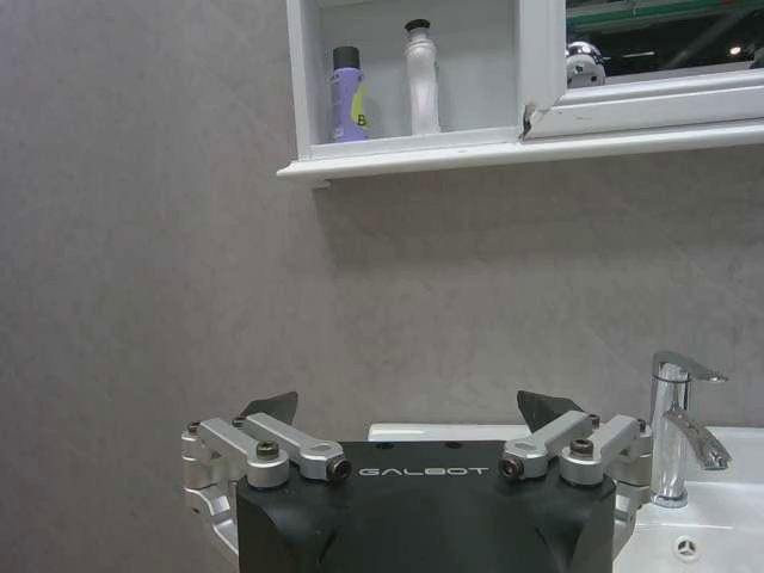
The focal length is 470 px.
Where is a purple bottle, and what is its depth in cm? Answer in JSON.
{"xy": [349, 76], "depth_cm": 59.2}
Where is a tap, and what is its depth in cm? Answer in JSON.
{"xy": [675, 370], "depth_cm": 54.2}
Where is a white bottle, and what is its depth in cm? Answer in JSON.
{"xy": [420, 53], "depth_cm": 58.8}
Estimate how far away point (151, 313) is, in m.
0.777
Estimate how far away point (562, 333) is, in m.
0.654
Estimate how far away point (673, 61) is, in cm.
54.1
